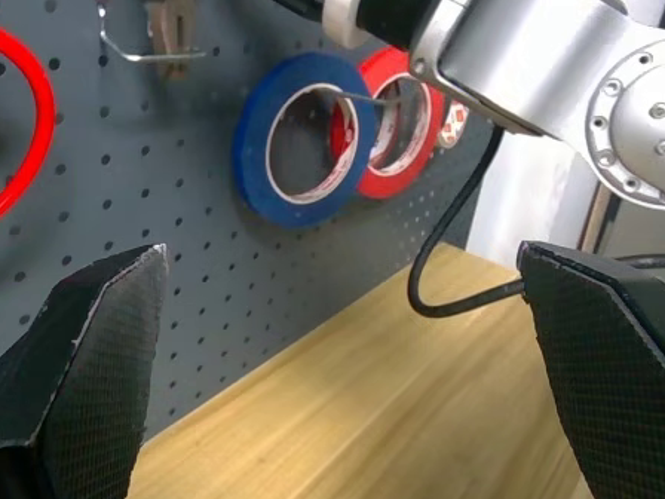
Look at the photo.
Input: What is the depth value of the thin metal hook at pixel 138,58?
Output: About 249 millimetres.
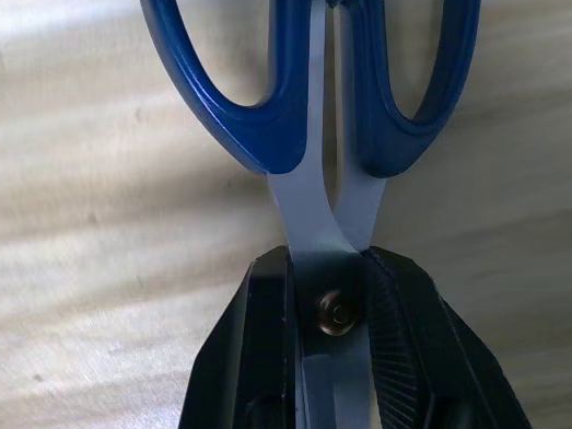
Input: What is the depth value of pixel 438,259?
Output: About 114 millimetres.
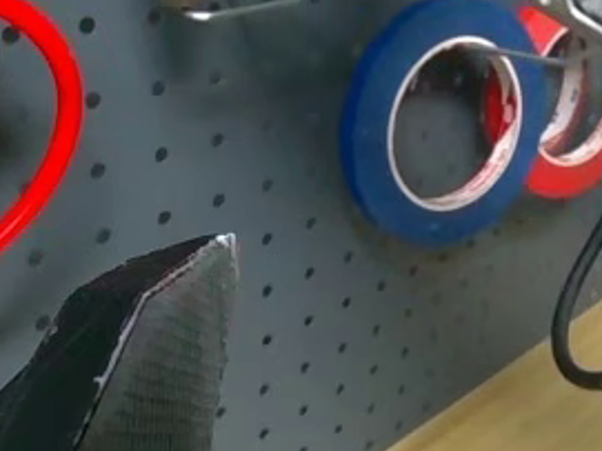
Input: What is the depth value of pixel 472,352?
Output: About 502 millimetres.
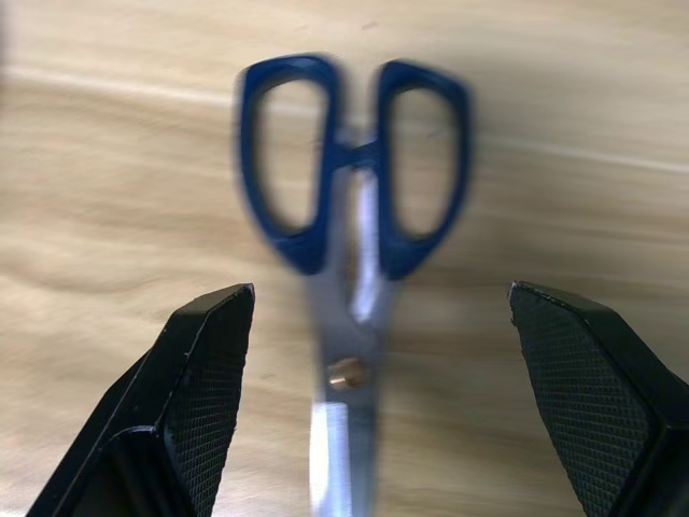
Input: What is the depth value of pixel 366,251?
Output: About 150 millimetres.
